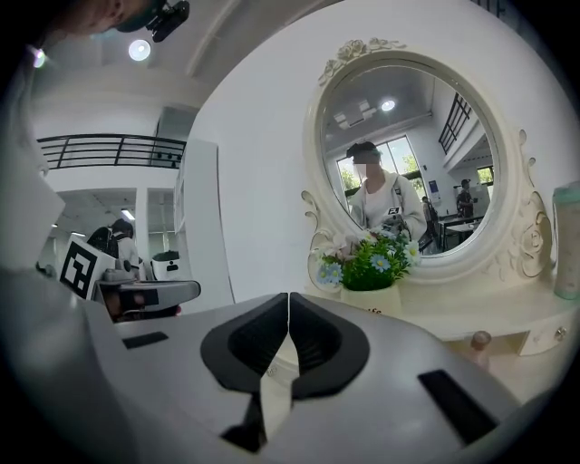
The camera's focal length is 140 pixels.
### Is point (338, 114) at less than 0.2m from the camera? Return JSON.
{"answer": false}

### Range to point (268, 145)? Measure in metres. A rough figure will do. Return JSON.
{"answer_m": 0.53}

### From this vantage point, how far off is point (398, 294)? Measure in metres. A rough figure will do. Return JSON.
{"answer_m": 0.20}

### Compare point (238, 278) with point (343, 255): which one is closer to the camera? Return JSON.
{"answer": "point (343, 255)"}

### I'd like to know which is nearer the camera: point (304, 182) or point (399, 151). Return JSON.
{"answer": "point (399, 151)"}

